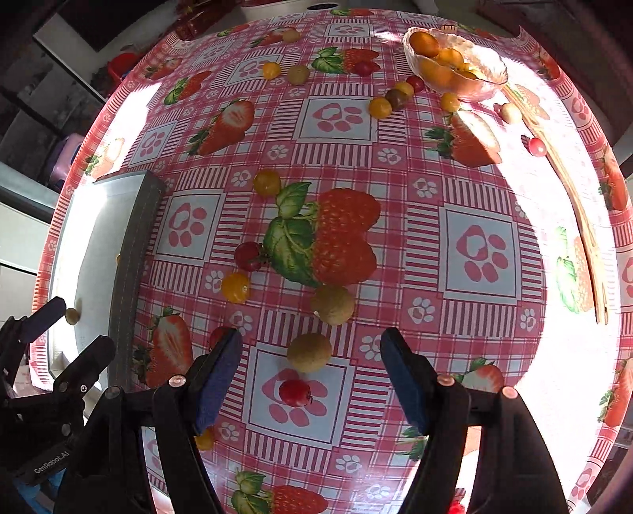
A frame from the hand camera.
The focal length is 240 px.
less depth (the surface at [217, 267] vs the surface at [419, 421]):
surface at [419, 421]
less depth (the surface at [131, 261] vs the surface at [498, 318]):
surface at [498, 318]
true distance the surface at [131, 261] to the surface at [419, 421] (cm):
24.7
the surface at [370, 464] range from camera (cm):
13.3
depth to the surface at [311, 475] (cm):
13.8
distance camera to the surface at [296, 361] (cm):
14.3
